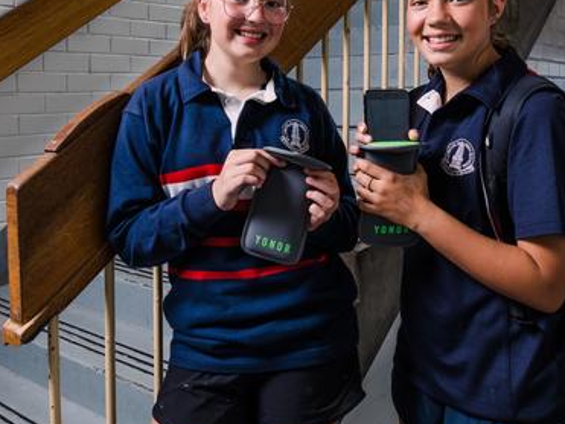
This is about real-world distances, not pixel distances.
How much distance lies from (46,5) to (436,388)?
2534 millimetres

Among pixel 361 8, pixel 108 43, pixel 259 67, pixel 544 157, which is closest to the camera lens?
pixel 544 157

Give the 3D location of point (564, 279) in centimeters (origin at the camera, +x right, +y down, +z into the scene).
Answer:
(45, 11, 105)

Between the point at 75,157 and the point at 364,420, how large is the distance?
5.09 feet

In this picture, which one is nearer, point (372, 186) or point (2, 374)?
point (372, 186)

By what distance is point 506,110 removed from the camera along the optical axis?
1059 mm

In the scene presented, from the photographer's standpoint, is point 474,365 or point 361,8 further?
point 361,8

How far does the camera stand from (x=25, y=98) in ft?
10.2

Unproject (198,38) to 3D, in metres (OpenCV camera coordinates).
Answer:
(-0.15, -0.32, 1.25)

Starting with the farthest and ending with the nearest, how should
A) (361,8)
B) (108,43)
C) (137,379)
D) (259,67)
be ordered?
(108,43)
(361,8)
(137,379)
(259,67)

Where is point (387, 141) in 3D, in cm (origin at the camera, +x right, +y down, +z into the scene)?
(18, -12, 112)

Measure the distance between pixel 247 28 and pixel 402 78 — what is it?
35.4 inches

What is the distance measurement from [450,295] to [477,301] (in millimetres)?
52

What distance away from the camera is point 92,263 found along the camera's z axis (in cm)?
115

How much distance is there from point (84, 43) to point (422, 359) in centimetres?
262

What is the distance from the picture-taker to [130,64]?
137 inches

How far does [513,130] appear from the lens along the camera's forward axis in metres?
1.04

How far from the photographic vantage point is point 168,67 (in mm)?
1260

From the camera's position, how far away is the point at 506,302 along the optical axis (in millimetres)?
1095

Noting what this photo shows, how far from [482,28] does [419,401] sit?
0.68 meters

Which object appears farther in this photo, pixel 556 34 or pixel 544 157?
pixel 556 34

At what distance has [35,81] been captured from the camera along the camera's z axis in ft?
10.3

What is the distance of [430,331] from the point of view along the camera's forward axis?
3.88 ft
